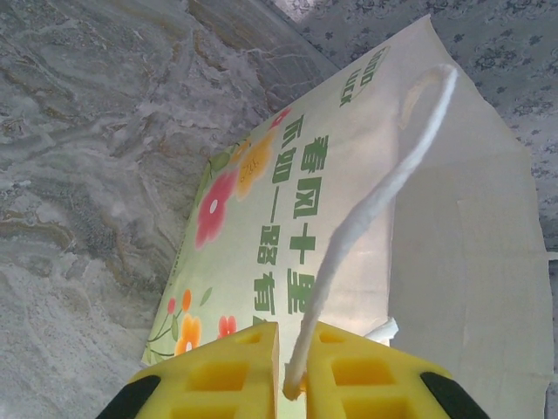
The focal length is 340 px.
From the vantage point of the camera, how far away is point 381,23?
0.46m

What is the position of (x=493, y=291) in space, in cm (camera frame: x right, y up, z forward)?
(14.1, -5.5, 22.8)

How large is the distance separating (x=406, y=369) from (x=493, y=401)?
7.95 inches

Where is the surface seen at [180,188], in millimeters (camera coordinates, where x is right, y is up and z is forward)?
(-107, 23, 353)

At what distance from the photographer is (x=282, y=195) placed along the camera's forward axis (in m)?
0.19

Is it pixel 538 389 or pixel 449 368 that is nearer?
pixel 538 389

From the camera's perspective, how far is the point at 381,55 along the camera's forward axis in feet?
0.55

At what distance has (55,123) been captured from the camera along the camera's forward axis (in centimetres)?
29.8

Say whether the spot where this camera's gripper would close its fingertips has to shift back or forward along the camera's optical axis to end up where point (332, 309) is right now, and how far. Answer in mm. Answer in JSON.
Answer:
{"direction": "forward", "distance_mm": 40}

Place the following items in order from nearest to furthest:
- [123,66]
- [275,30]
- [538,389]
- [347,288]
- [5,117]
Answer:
1. [347,288]
2. [538,389]
3. [5,117]
4. [123,66]
5. [275,30]

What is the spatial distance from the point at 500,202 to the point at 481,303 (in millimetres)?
70

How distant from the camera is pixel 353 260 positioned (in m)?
0.13

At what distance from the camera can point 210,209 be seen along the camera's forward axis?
27.1cm

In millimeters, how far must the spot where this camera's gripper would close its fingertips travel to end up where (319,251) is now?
60

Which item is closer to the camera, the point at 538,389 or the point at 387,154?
the point at 387,154

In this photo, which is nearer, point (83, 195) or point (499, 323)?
point (499, 323)

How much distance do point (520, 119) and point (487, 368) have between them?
47.0 cm

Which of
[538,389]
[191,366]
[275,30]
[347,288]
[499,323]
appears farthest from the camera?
[275,30]

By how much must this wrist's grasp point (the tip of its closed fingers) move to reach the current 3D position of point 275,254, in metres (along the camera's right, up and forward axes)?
(-0.006, 0.012, 0.083)

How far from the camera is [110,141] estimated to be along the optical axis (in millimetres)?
321

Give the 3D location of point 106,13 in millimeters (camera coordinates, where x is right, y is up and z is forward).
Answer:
(-176, 195, 337)

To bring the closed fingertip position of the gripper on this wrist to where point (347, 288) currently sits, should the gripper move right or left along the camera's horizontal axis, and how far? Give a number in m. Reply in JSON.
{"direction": "right", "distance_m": 0.023}

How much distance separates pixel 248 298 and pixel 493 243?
0.558 feet

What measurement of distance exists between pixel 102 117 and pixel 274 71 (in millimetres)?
225

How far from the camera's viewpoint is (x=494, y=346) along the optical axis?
0.22m

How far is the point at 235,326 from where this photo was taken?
0.620ft

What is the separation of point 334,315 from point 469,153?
0.514ft
